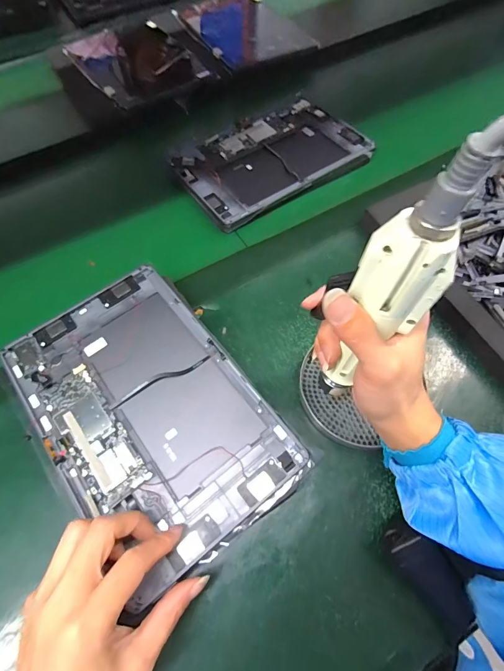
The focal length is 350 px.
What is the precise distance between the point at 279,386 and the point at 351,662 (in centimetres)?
21.0

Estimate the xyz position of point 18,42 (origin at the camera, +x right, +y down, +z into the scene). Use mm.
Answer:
(-507, -636, 758)

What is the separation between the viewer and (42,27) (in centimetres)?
76.8

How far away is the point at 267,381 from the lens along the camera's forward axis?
0.34 metres

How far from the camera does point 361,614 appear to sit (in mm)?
261

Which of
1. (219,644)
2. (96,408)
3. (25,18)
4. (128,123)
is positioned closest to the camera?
(219,644)

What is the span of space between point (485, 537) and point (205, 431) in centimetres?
20.4

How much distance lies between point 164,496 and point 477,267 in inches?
15.11

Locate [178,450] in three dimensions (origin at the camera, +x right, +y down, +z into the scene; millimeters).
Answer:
(-62, 97, 293)

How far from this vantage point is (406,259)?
162 mm

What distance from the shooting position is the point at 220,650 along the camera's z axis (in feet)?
0.82

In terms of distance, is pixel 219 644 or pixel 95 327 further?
pixel 95 327

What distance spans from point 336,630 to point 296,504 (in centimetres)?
8.7

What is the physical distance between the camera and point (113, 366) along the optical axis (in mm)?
324

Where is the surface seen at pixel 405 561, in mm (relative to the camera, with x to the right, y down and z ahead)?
(103, 151, 233)

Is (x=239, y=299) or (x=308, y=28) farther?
(x=308, y=28)

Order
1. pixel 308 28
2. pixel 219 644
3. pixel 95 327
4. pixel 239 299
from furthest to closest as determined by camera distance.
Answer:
1. pixel 308 28
2. pixel 239 299
3. pixel 95 327
4. pixel 219 644

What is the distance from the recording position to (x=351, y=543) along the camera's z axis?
0.28 metres

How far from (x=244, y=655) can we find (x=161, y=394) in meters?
0.20

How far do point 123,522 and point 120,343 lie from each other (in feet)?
0.53

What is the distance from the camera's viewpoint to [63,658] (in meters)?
0.18

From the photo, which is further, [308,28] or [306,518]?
[308,28]

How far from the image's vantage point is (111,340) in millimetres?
340
